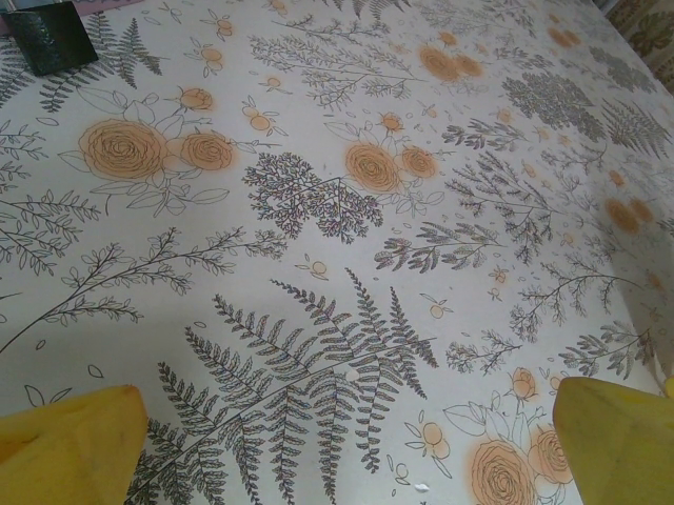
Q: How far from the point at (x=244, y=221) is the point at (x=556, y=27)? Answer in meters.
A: 0.575
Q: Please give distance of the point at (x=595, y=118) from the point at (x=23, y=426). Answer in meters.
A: 0.556
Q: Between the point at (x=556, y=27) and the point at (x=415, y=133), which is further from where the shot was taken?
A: point at (x=556, y=27)
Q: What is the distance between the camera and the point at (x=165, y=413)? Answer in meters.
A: 0.159
